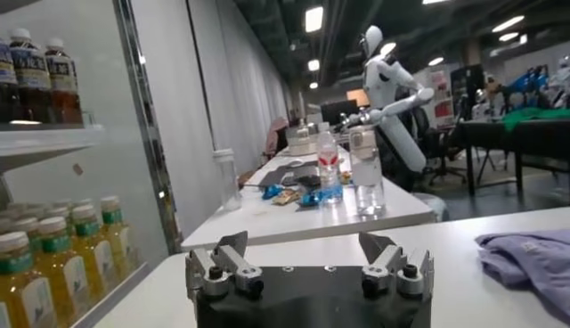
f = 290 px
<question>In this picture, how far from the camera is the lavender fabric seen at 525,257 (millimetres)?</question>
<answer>350 millimetres</answer>
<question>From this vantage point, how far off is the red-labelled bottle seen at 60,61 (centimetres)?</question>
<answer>62.2 centimetres</answer>
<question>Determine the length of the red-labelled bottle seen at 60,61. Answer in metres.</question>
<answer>0.185 metres</answer>
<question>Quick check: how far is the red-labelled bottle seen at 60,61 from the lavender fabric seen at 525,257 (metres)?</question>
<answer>0.884 metres</answer>
